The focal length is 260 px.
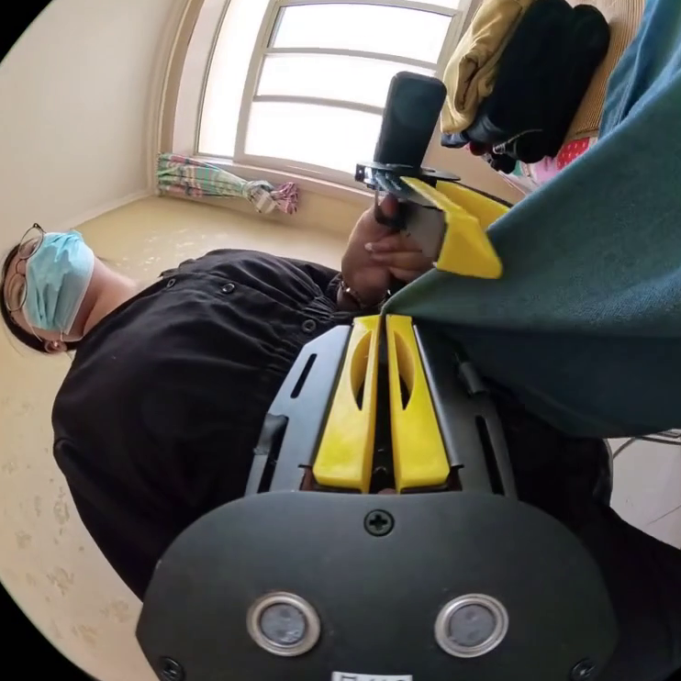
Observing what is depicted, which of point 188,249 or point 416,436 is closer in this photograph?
point 416,436

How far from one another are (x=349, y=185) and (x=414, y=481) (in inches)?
74.93

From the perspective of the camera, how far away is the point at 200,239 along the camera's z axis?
5.086 ft

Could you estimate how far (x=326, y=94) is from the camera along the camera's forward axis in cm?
132.2

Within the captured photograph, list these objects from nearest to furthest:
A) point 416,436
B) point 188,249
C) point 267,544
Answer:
point 267,544 → point 416,436 → point 188,249

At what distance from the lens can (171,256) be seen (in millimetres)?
1372

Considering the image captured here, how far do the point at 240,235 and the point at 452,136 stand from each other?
1495 millimetres

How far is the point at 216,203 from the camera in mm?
1931

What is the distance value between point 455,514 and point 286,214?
6.703 feet

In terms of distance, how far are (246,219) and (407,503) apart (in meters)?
2.121

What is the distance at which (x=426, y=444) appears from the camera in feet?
0.215

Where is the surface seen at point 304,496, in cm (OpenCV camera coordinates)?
(-0.9, 3.4, 5.2)

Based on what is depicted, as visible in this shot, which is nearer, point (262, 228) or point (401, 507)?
point (401, 507)

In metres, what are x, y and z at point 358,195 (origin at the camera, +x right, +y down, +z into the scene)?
(0.096, -0.955, 1.554)

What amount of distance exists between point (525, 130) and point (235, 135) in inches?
93.11

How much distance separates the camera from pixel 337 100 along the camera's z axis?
4.353 ft

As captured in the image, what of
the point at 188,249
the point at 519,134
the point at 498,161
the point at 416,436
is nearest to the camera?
the point at 416,436

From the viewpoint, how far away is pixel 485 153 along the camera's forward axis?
0.511 meters

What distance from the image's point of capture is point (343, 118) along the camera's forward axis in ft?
4.582

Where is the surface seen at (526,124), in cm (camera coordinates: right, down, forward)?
(31.1, -38.0, 27.3)

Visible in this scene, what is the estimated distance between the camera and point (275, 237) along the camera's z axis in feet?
5.455

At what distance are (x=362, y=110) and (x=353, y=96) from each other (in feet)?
0.413

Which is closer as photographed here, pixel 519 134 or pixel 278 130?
pixel 519 134
